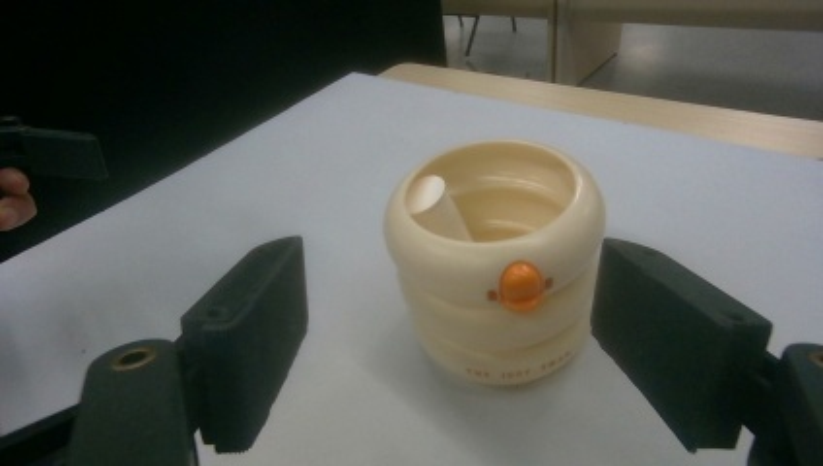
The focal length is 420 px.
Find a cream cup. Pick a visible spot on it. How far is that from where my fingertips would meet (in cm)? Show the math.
Where the fingertips would meet: at (444, 257), depth ≈ 11.2 cm
Cream cup: at (495, 224), depth ≈ 26.1 cm
Forward = object depth - fingertip depth = 26.1 - 11.2 = 14.9 cm
Right of the fingertips ≈ 4.4 cm
Down from the fingertips ≈ -1.2 cm
Total distance = sqrt(forward^2 + right^2 + down^2) = sqrt(14.9^2 + 4.4^2 + (-1.2)^2) = 15.6 cm
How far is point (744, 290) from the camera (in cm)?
24.5
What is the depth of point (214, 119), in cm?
82.5
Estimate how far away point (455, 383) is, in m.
0.23
